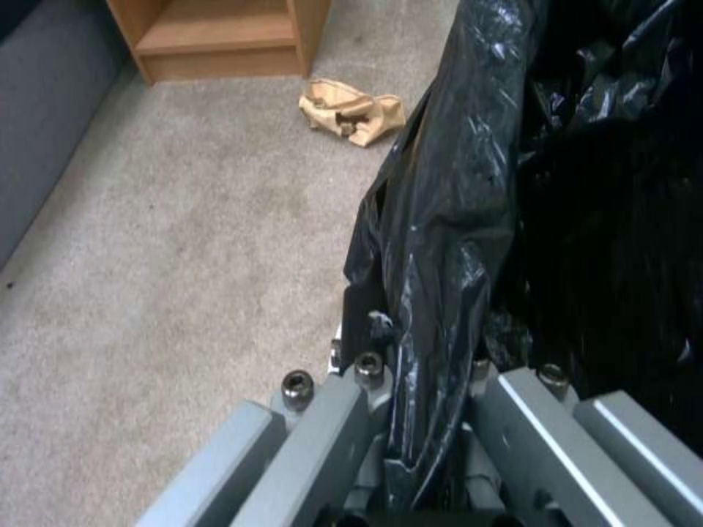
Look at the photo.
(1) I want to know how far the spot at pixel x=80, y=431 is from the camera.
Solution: 17.5 inches.
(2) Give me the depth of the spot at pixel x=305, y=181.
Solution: 23.7 inches.
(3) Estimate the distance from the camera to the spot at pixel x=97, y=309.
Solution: 20.9 inches.
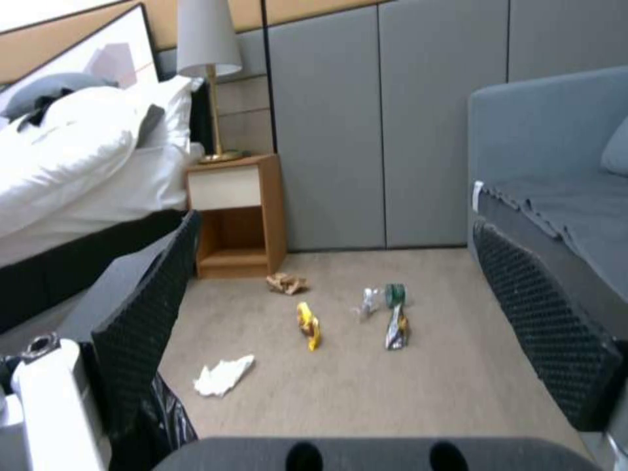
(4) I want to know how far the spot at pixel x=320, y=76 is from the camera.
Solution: 62.4 inches.
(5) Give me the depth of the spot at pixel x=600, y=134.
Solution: 47.5 inches.
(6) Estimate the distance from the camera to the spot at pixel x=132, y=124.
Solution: 50.0 inches.
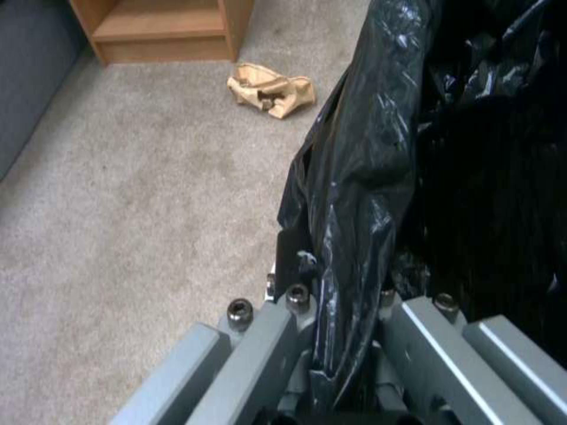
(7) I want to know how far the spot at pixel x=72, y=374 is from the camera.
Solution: 16.1 inches.
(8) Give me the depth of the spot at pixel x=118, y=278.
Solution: 18.7 inches.
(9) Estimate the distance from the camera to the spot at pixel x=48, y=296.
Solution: 18.6 inches.
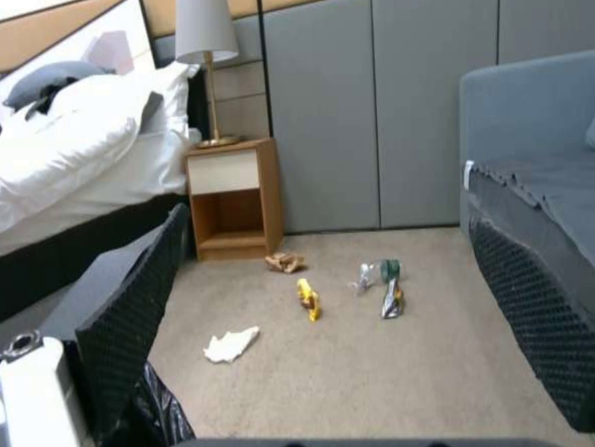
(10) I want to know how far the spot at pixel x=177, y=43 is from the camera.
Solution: 61.8 inches.
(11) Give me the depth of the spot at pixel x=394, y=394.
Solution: 29.8 inches.
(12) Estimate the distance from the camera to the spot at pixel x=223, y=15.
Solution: 62.2 inches.
